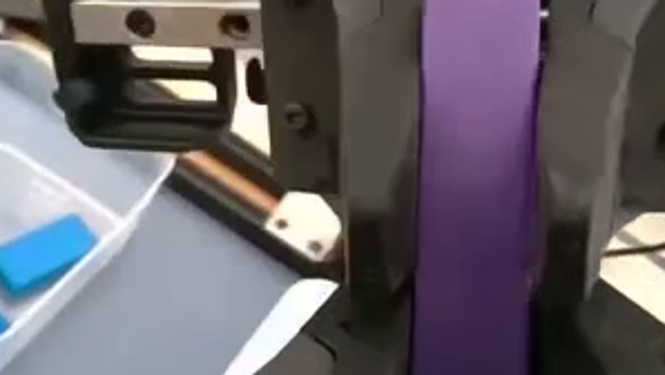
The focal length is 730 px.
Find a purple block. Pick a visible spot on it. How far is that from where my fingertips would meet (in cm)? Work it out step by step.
Where the fingertips would meet: at (459, 283), depth ≈ 11.0 cm
Purple block: at (476, 197), depth ≈ 8.9 cm
Ahead = object depth - fingertip depth = 8.9 - 11.0 = -2.1 cm
Right of the fingertips ≈ 0.0 cm
Down from the fingertips ≈ -1.4 cm
Total distance = √(ahead² + right² + down²) = √((-2.1)² + 0.0² + (-1.4)²) = 2.5 cm
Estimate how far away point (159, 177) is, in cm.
47.0
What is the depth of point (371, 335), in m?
0.077
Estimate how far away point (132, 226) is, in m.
0.457
